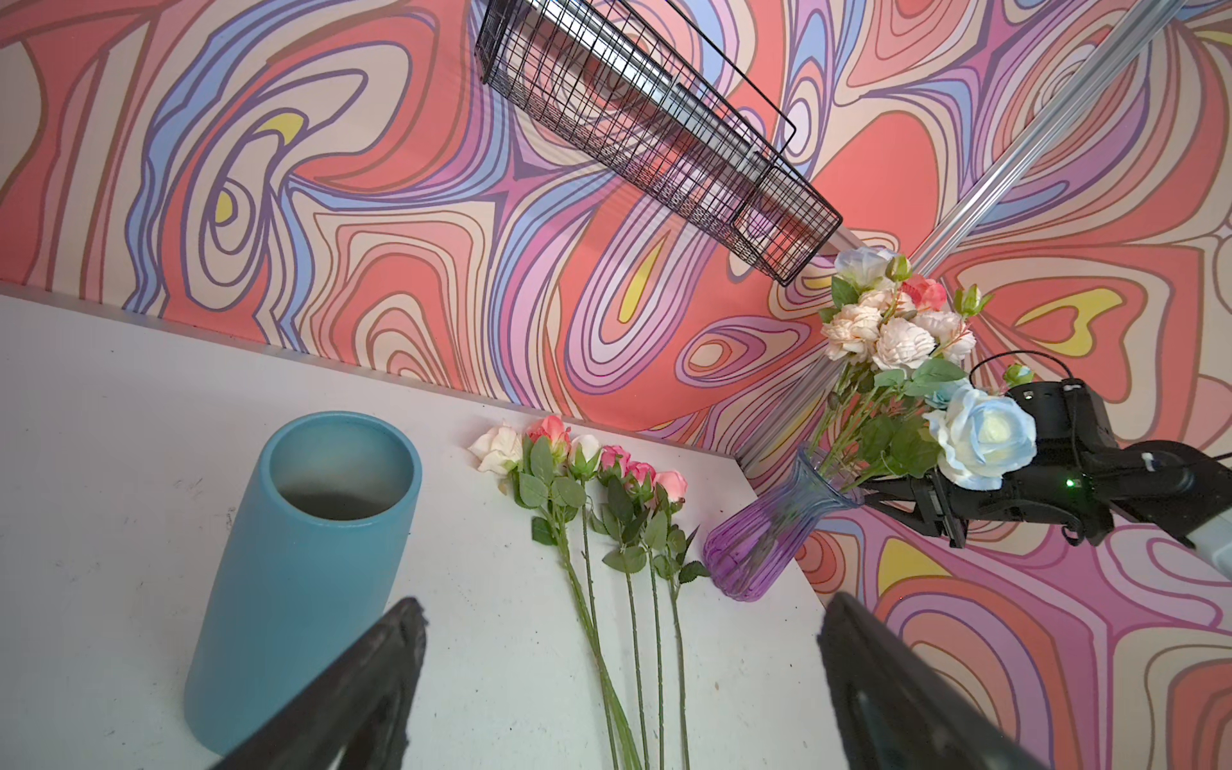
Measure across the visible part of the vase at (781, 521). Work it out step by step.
Actual size: about 23.7 cm
Opposite edges: (715, 585), (842, 464)
Size in the image = sqrt((842 - 715)^2 + (585 - 464)^2) = 175 px
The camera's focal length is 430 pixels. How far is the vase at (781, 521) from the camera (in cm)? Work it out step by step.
Distance from the camera = focal length * actual size / size in the image = 430 * 23.7 / 175 = 58.2 cm
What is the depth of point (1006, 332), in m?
0.666
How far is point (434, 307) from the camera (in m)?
0.575
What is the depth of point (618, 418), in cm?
80.8
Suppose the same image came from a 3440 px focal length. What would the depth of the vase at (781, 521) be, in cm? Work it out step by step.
Distance from the camera = focal length * actual size / size in the image = 3440 * 23.7 / 175 = 465.9 cm
